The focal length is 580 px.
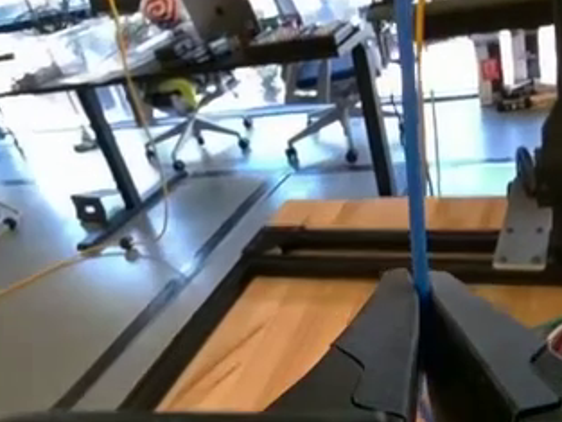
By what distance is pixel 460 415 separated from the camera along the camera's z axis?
0.246ft

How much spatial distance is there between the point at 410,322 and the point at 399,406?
2.3cm

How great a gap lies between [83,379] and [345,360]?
2011 millimetres

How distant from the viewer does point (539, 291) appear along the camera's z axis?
19.63 inches

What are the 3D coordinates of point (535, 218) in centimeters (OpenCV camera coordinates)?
(24.7, 0.7, 53.5)

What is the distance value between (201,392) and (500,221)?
34.1 cm

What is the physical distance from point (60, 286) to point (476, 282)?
7.352 feet

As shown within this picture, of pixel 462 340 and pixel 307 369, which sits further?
pixel 307 369

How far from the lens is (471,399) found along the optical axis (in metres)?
0.070

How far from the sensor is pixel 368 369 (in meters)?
0.068

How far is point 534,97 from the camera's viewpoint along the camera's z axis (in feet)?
10.082

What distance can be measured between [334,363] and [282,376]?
451 mm

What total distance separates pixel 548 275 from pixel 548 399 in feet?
1.608

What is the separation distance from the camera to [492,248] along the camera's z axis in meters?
0.563

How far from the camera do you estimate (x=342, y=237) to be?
0.647m

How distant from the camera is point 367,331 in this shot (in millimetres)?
78

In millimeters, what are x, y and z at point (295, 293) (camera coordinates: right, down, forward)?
(17, 85, 602)

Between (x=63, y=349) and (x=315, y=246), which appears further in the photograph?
(x=63, y=349)

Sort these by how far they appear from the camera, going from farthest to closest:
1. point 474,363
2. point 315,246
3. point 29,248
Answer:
1. point 29,248
2. point 315,246
3. point 474,363

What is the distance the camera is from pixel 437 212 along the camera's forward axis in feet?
2.104

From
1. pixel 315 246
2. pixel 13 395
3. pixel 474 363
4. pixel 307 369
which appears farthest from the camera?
pixel 13 395

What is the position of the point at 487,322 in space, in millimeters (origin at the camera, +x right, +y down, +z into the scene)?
(29, 16, 79)

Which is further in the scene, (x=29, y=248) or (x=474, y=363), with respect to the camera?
(x=29, y=248)
